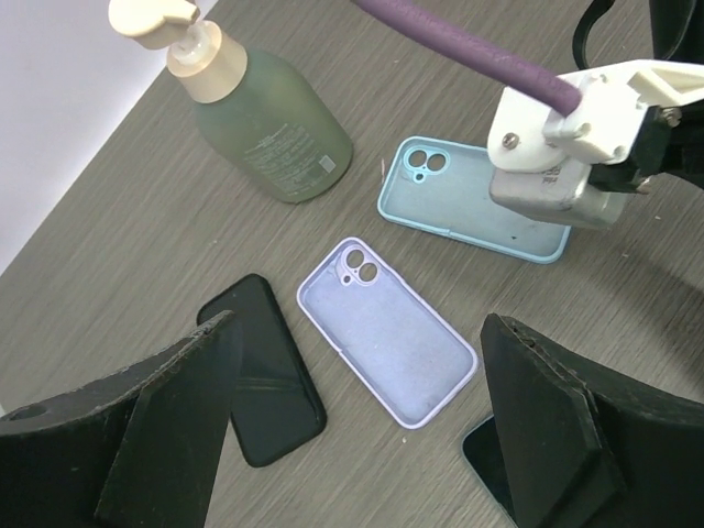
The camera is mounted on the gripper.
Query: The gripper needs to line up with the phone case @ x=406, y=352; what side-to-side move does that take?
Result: 2.5cm right
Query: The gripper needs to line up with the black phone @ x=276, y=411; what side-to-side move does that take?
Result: 7.7cm left
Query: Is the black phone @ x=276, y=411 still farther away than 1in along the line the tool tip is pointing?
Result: yep
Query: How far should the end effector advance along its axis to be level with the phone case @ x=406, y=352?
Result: about 9.9cm
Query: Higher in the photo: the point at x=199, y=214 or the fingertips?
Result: the point at x=199, y=214
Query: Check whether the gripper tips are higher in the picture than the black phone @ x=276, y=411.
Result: yep
